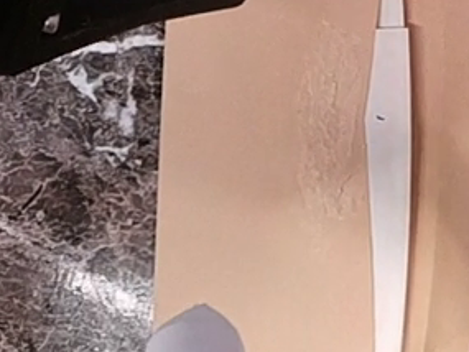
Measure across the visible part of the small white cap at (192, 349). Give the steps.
Physical size ≈ 1.8 cm
Endpoints: (146, 351), (242, 347)
Apparent size = sqrt((242 - 146)^2 + (351 - 347)^2) = 96 px
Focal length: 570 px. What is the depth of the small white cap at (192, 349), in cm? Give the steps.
Depth = focal length * physical size / apparent size = 570 * 1.8 / 96 = 10.7 cm
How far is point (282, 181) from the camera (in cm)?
20.9
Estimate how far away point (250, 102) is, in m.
0.212
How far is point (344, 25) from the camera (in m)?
0.196
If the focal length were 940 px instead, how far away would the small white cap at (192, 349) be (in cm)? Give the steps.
Depth = focal length * physical size / apparent size = 940 * 1.8 / 96 = 17.6 cm
